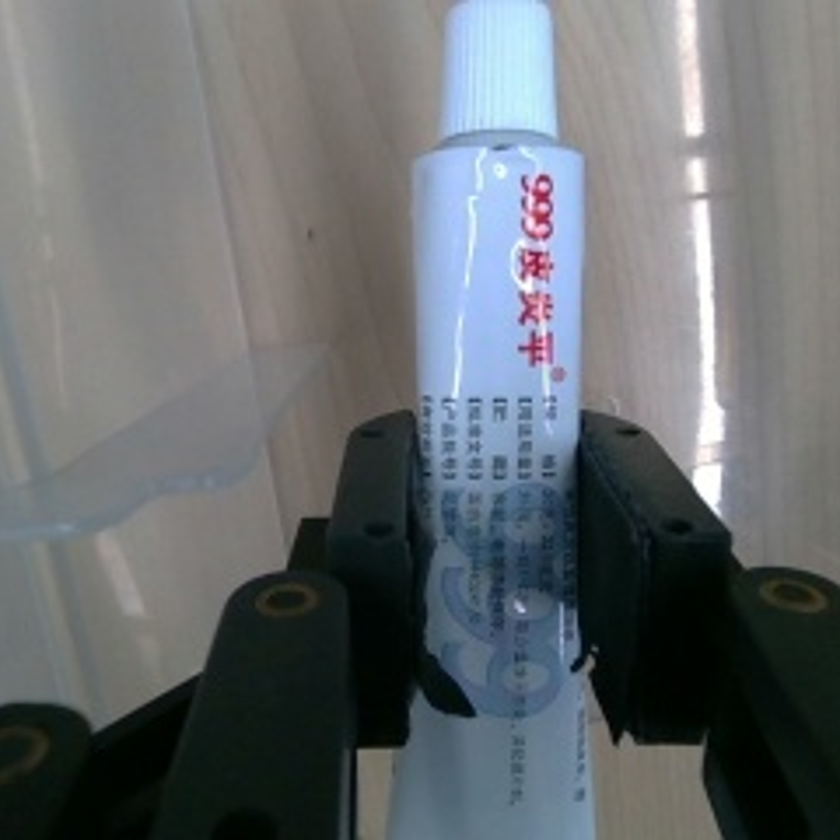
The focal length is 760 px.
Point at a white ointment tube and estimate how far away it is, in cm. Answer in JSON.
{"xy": [495, 369], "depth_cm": 9.1}
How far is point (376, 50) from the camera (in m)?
0.138
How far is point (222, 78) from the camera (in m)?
0.139
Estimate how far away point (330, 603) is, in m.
0.070
